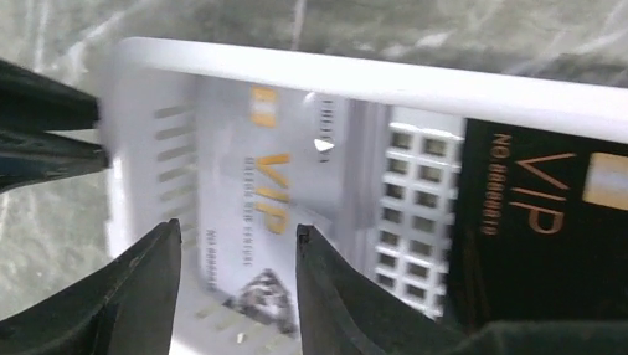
[request] Estimate the true distance between pixel x=4, y=145 and pixel x=219, y=210. In cm, please. Number only.
[reply] 7.4
[request] Between pixel x=374, y=168 and pixel x=219, y=210, what's closest to the camera?
[reply] pixel x=374, y=168
[request] Estimate the distance from the camera to pixel x=4, y=145. In cm, please. Number only.
[reply] 13.4
[request] Need the camera-distance difference: pixel x=608, y=155 minus pixel x=324, y=343. In cm, please. Number only.
[reply] 2.3
